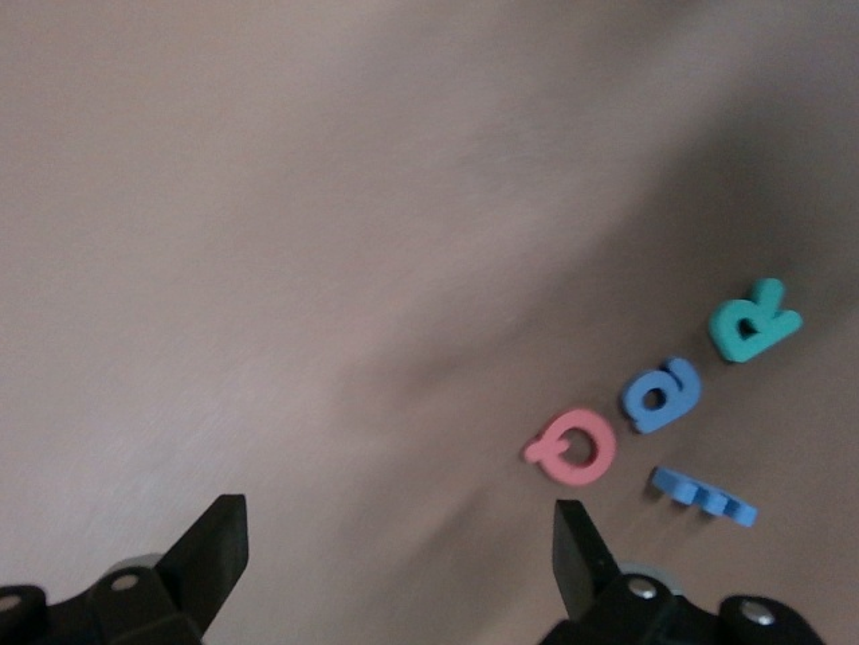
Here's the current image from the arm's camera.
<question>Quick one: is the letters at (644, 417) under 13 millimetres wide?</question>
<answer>No.</answer>
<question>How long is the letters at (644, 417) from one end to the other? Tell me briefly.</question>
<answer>At full length, the letters at (644, 417) measures close to 35 millimetres.</answer>
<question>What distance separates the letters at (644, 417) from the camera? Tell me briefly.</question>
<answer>The distance from the camera to the letters at (644, 417) is 222 millimetres.</answer>
